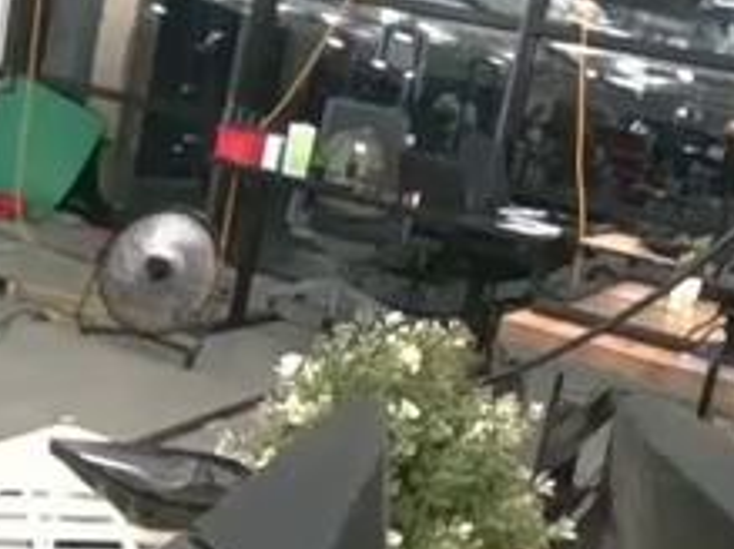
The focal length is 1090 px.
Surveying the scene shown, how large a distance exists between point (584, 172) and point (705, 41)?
2.367 ft

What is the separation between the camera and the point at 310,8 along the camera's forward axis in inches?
197.28

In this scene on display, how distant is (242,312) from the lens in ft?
15.247

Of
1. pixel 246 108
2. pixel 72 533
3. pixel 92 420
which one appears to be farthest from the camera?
pixel 246 108

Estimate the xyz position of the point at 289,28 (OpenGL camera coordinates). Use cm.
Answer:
(-35.0, 113.8, -501.8)

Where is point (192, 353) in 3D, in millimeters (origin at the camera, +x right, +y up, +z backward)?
(-685, -311, -4342)

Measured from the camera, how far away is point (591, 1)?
453.8cm

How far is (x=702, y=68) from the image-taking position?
4394 millimetres

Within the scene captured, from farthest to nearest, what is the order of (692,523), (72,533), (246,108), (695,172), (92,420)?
(246,108)
(695,172)
(92,420)
(72,533)
(692,523)

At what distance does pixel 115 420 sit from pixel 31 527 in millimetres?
3093

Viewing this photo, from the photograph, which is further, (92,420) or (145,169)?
(145,169)

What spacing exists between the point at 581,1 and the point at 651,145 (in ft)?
2.254

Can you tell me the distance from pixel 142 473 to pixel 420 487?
15.6 cm

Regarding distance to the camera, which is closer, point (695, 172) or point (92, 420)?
point (92, 420)

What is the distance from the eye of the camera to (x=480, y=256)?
13.181ft

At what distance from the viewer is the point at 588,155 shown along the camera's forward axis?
14.911ft

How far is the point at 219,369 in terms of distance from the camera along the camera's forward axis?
165.61 inches

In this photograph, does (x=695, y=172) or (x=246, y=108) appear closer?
(x=695, y=172)

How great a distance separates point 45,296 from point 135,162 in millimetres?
986

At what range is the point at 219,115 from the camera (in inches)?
201.72

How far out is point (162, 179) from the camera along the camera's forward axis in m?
5.239

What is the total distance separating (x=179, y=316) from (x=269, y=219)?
0.658 metres

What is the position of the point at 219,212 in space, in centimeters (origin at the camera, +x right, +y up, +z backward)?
(-63.0, 26.9, -471.7)
